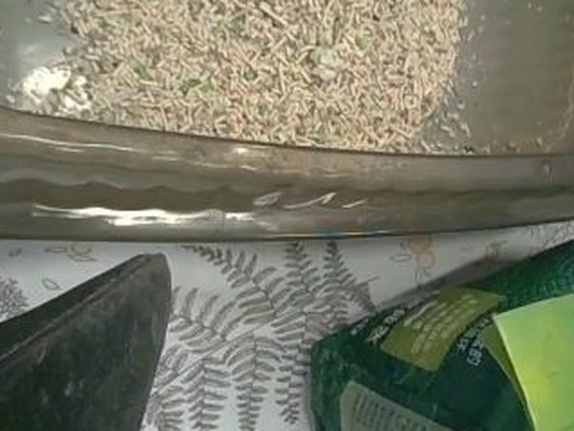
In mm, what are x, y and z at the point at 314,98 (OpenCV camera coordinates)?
(13, -53, 320)

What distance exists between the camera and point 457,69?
13.62 inches

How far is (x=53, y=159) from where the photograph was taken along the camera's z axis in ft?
0.63

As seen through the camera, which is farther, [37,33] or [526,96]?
[526,96]

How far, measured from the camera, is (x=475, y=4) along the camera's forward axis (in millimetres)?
347

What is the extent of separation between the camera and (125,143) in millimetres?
194

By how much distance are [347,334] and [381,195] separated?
0.10m

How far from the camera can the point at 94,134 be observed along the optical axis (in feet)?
0.63

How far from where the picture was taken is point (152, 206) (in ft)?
0.75

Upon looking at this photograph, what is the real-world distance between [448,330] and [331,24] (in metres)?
0.14

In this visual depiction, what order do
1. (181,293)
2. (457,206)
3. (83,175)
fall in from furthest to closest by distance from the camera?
(181,293), (457,206), (83,175)

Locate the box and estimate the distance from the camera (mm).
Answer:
(273, 192), 228 mm

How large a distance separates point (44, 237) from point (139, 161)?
0.06 m

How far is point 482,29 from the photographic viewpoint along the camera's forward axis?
34.9 centimetres

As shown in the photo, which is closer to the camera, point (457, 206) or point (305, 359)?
point (457, 206)

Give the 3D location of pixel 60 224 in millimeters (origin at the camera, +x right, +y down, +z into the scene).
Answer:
(-70, 3, 232)

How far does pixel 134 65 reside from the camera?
30.2cm

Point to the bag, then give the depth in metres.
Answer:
(488, 419), 0.235 metres

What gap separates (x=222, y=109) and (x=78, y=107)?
2.29 inches
